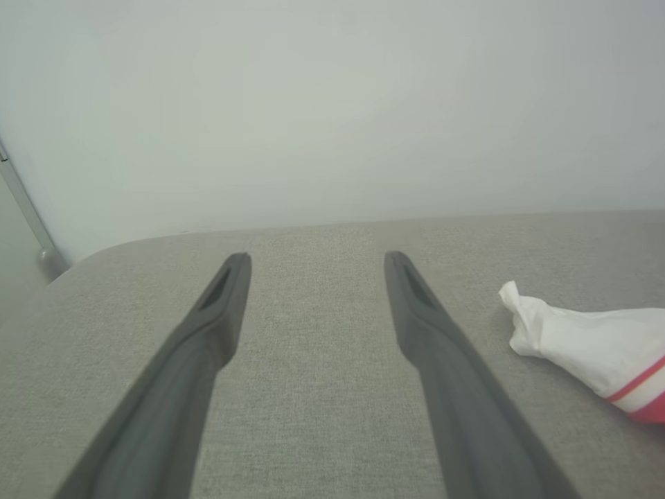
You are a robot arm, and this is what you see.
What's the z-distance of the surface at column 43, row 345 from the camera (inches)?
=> 12.0 inches
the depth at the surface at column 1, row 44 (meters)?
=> 0.492 meters
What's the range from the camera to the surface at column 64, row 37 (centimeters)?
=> 49.1 centimeters
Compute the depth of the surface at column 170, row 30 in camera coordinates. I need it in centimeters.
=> 49.1 centimeters
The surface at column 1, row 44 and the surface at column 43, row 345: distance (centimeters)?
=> 52.5 centimeters
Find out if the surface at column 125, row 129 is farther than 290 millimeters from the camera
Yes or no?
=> yes
